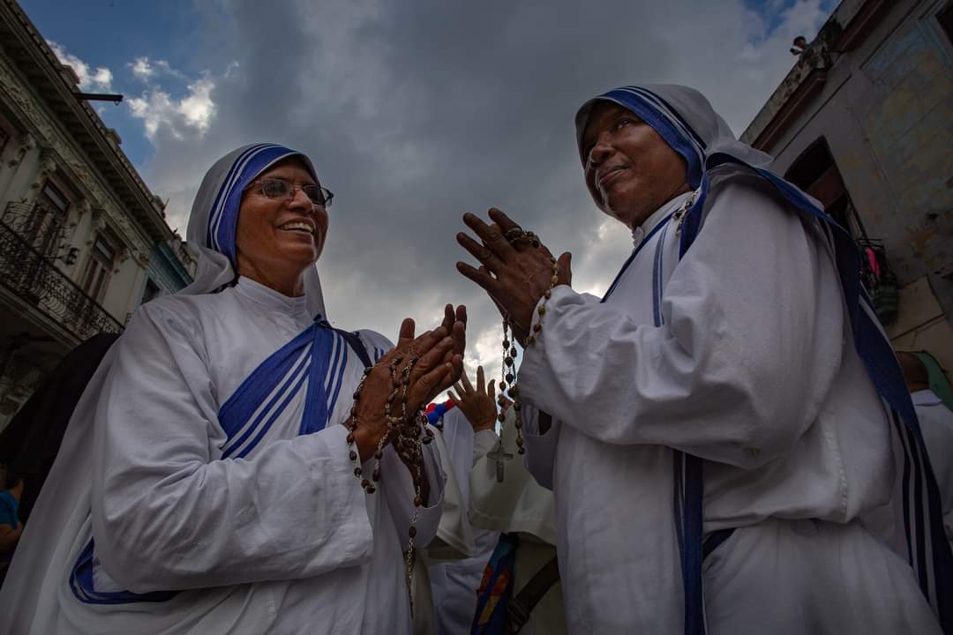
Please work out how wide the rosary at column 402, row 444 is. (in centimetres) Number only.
9.6
